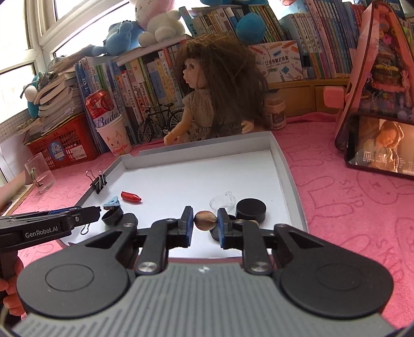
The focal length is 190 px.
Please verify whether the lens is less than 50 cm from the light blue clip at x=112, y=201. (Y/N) Y.
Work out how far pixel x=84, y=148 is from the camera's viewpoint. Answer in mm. About 523 mm.
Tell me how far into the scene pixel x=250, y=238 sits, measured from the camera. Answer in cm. About 7.7 cm.
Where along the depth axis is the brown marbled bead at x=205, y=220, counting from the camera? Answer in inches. About 5.4 in.
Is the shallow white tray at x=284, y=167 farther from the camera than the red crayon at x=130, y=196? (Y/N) N.
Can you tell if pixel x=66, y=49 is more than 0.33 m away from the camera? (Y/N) Y.
